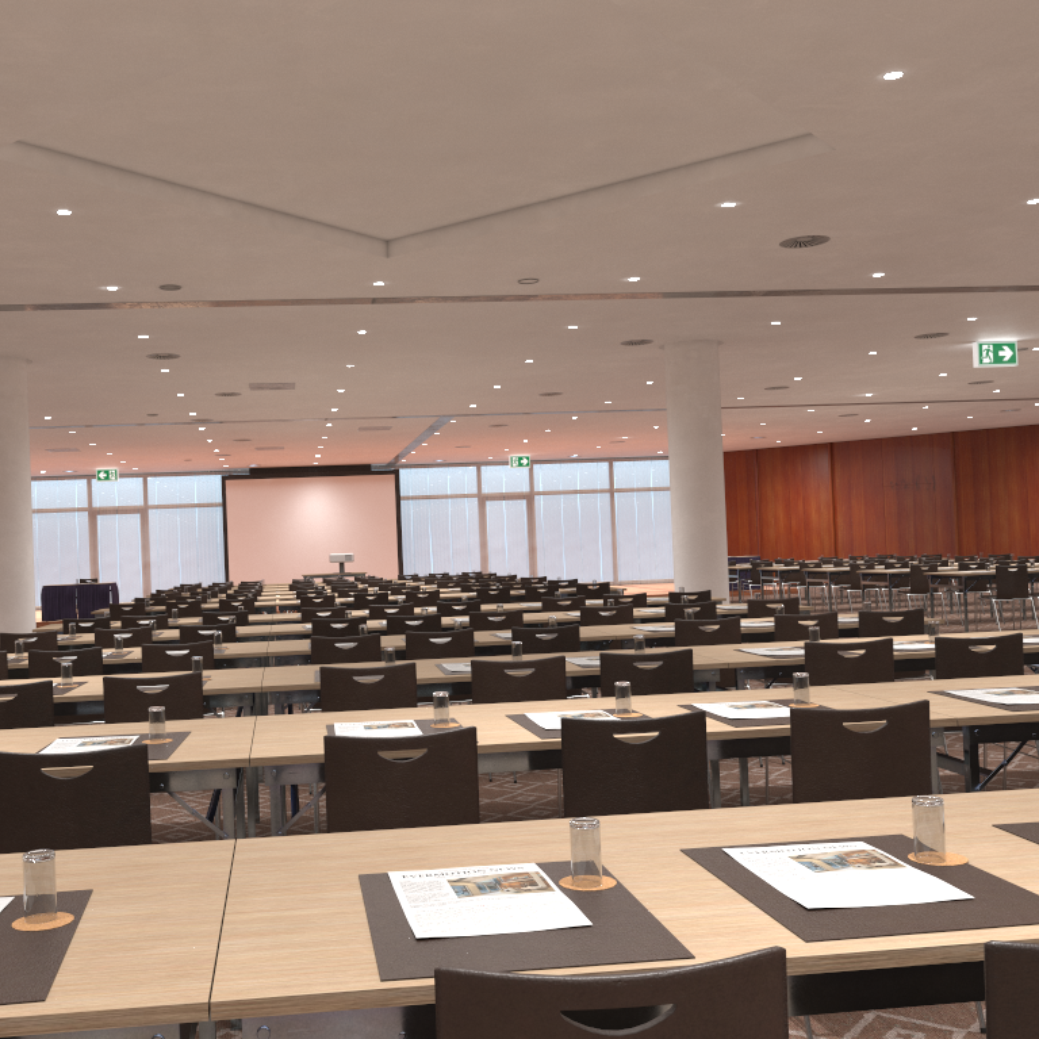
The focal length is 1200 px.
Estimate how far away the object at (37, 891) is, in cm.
206.4
